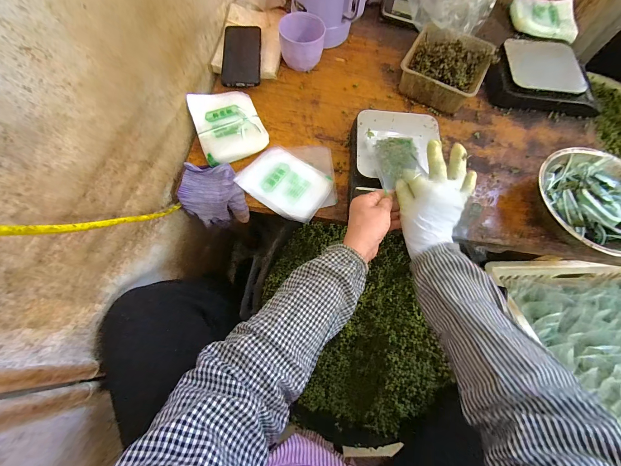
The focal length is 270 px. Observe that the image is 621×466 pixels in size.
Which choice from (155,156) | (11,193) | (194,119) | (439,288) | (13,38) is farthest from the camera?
(194,119)

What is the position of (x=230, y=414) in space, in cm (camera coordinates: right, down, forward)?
(-6.7, 15.0, 22.1)

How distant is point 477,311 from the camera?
0.292 metres

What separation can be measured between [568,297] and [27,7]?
0.899 meters

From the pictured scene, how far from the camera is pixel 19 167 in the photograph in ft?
0.763

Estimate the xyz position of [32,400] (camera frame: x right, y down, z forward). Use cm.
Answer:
(-26.1, 15.7, 25.0)

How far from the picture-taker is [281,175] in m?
0.470

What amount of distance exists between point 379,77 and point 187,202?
48.4 cm

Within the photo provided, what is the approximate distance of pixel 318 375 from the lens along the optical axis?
1.800ft

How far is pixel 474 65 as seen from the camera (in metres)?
0.539

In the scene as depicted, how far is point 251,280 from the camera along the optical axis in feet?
1.608

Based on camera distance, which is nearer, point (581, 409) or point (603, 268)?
point (581, 409)

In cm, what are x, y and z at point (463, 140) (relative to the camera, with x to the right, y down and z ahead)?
(30.4, -18.4, 53.0)

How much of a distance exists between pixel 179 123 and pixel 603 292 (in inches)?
35.93

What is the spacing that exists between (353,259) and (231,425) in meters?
0.202

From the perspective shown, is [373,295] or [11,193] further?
[373,295]

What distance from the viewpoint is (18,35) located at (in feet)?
0.682

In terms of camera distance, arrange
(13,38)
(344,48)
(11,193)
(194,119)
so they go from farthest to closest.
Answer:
(344,48), (194,119), (11,193), (13,38)

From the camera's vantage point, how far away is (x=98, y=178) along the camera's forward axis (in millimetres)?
317

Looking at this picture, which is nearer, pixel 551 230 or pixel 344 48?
pixel 551 230

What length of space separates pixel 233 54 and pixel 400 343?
0.674 metres

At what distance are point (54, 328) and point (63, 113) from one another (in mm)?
223

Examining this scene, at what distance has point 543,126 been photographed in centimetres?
55.6
